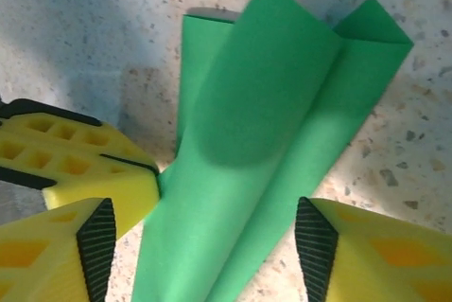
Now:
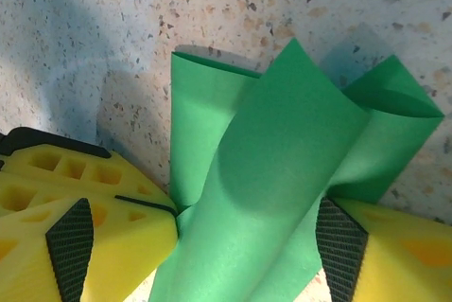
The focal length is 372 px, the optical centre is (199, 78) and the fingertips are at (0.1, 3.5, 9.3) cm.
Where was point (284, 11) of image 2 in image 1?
out of view
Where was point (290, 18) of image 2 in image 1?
out of view
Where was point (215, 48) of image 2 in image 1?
[221, 5]
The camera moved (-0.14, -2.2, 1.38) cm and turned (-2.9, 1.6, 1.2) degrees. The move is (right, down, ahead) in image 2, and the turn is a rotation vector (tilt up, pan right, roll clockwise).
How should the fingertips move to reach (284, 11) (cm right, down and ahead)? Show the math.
Same point in image 1: out of view, so can't triangulate
Depth ~ 9.2 cm
Right of the camera = (x - centre x) * depth / focal length = (284 - 199) * 9.2 / 372 = 2.1 cm
Down from the camera = (y - centre y) * depth / focal length = (11 - 78) * 9.2 / 372 = -1.7 cm
Offset = (right, down, depth) - fingertips = (2.1, -1.7, 9.2) - (0.1, 3.5, 9.3) = (2.0, -5.2, -0.1) cm
Would the fingertips close on that exact spot? no
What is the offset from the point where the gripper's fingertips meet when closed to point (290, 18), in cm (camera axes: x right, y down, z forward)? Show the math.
Same point in image 1: out of view, so can't triangulate
Depth ~ 9.1 cm
Right of the camera = (x - centre x) * depth / focal length = (290 - 199) * 9.1 / 372 = 2.2 cm
Down from the camera = (y - centre y) * depth / focal length = (18 - 78) * 9.1 / 372 = -1.5 cm
Offset = (right, down, depth) - fingertips = (2.2, -1.5, 9.1) - (0.1, 3.5, 9.3) = (2.1, -5.0, -0.2) cm
Would the fingertips close on that exact spot? no
